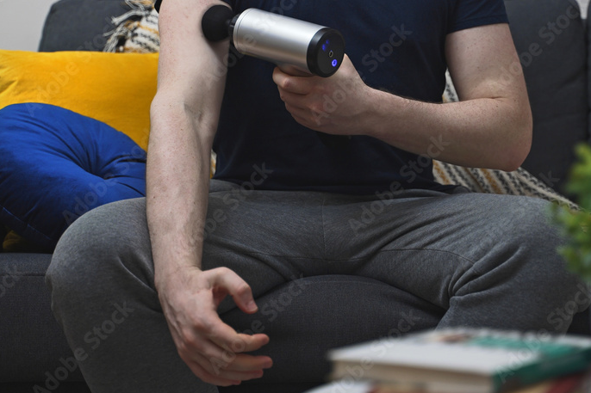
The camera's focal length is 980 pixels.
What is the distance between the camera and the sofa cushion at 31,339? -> 1.376 metres
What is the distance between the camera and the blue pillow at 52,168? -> 1.454 metres
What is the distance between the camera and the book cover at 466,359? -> 0.757 metres
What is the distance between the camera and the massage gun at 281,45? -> 1.181 metres
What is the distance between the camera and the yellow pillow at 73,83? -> 1.718 metres
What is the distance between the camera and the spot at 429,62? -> 1.501 metres
